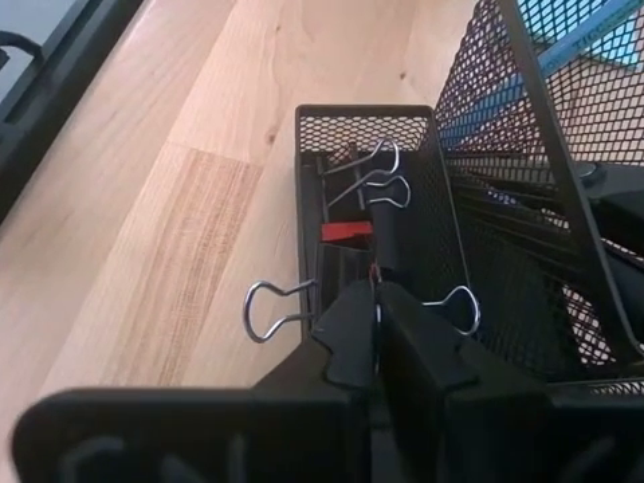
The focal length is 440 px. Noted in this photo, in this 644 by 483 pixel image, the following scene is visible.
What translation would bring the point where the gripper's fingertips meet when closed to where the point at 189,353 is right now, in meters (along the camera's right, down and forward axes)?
(-0.061, 0.022, 0.051)

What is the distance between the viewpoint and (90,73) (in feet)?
0.675

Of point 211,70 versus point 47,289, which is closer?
point 47,289

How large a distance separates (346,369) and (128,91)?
18.8 centimetres

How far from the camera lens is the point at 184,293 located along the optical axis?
168 millimetres

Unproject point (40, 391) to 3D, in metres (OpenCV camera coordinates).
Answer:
(-0.098, 0.052, 0.153)

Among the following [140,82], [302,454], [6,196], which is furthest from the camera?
[140,82]

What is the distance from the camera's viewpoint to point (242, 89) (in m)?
0.205

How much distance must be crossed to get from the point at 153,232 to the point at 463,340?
0.458 feet

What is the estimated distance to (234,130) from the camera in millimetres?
197

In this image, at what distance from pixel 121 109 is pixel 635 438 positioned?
0.214 meters

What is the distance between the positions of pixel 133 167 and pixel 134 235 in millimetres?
32

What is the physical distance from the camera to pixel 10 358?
0.515ft

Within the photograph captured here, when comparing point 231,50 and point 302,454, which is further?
point 231,50

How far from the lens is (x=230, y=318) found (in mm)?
165

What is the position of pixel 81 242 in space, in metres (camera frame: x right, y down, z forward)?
(-0.095, 0.000, 0.174)

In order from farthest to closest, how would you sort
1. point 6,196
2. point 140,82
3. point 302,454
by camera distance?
1. point 140,82
2. point 6,196
3. point 302,454

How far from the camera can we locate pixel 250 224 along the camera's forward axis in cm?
18.0

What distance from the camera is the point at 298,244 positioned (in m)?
0.176

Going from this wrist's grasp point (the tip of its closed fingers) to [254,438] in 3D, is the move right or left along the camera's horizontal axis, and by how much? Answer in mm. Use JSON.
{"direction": "left", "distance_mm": 18}

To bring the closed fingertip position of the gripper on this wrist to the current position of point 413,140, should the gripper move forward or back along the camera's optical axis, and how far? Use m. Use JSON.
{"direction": "forward", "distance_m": 0.052}

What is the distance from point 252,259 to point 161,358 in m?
0.049

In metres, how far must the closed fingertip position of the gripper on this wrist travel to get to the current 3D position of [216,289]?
0.080

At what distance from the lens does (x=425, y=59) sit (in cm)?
21.7

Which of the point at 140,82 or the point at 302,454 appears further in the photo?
the point at 140,82

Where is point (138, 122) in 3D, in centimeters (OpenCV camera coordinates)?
(-8.2, -5.3, 19.6)

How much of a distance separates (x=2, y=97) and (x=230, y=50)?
0.101 m
